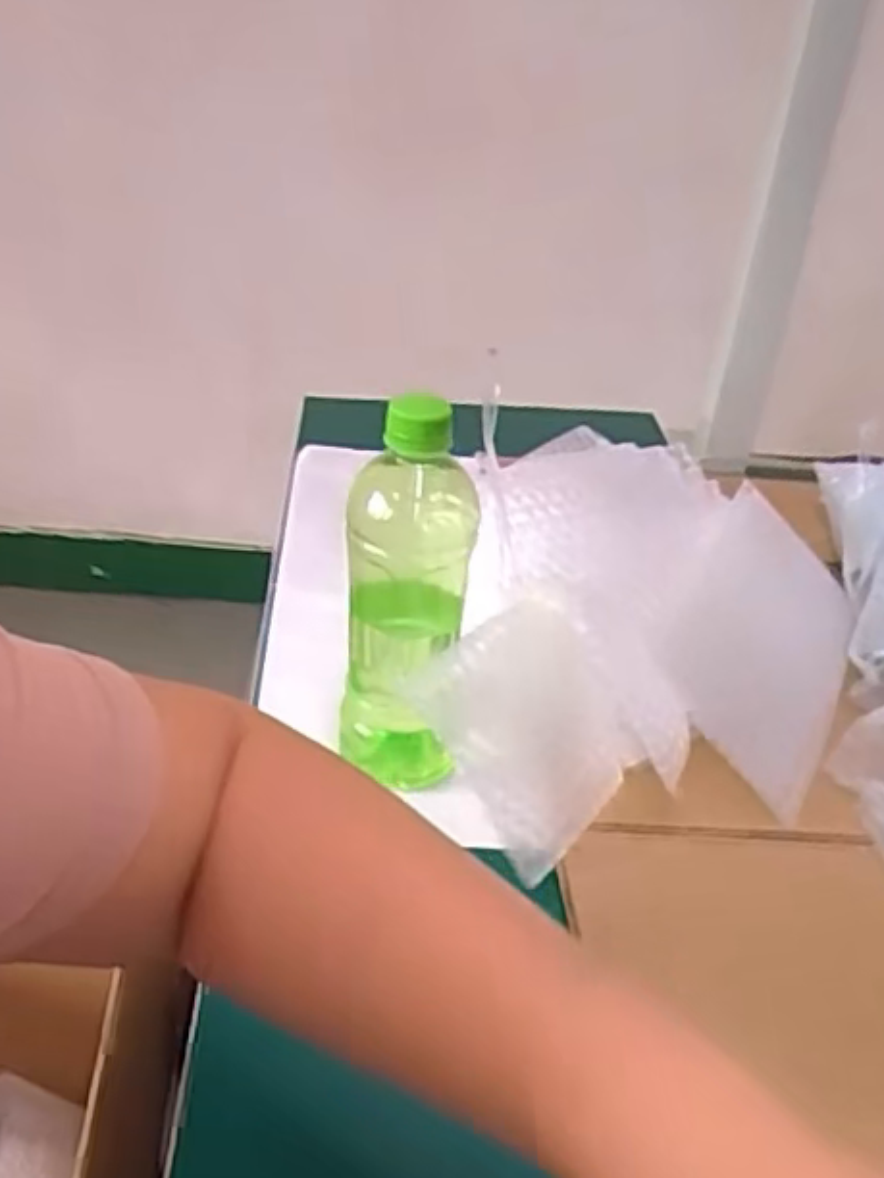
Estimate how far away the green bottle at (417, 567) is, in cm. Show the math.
Endpoints: (417, 392), (404, 793)
Real size ~ 20.4 cm
Apparent size = sqrt((417 - 404)**2 + (793 - 392)**2) = 401 px
Focal length ~ 1080 px
Distance from the camera = focal length * real size / apparent size = 1080 * 20.4 / 401 = 54.9 cm
